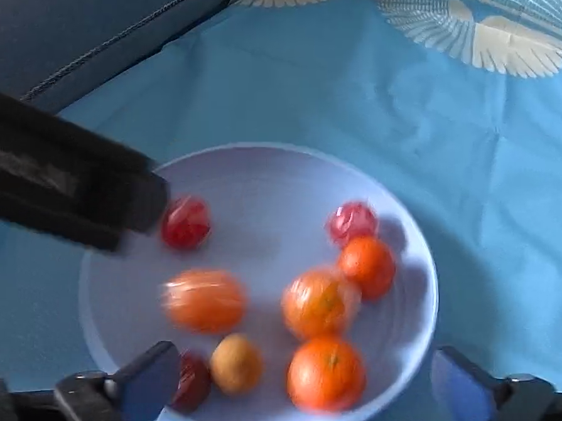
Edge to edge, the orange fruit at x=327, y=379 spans 3.8 cm.
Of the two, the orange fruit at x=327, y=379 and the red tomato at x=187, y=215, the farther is the red tomato.
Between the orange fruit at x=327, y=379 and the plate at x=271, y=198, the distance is 13.7 cm.
